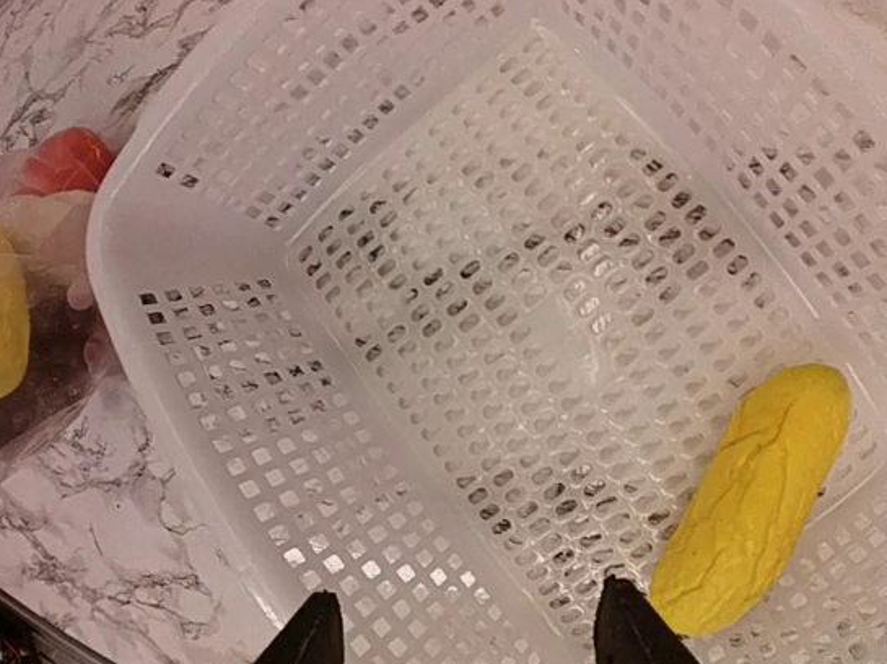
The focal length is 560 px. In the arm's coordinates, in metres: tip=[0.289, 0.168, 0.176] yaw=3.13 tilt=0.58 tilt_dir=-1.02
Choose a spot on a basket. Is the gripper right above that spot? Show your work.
Basket: at (461, 238)
Spot straight below the gripper: (578, 455)
Error right in the picture ≈ -0.053 m
Error up in the picture ≈ 0.102 m
Picture right, in the arm's axes = (cos(yaw), sin(yaw)) = (cos(3.13), sin(3.13)) = (-1.000, 0.012)
Picture up, in the arm's axes = (-sin(yaw), cos(yaw)) = (-0.012, -1.000)
Move = error right × picture right + error up × picture up = -0.053 × (-1.000, 0.012) + 0.102 × (-0.012, -1.000) = (0.052, -0.103) m
Target = tip + move = (0.289, 0.168) + (0.052, -0.103) = (0.341, 0.065) m
Distance to move = √(0.052² + (-0.103)²) = 0.115 m
Lined up (within 0.02 m)? 0.115 ≥ 0.02, so no
